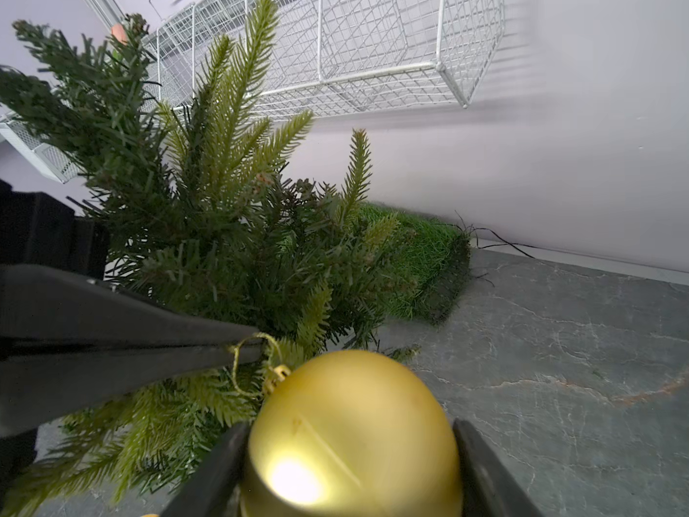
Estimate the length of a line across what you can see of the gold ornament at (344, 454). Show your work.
Real span: about 4.9 cm
Edge pixels: (248, 454), (457, 454)
Apparent span = 457 - 248 = 209 px
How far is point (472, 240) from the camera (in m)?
0.519
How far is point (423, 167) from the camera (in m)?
0.485
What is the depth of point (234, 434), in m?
0.088
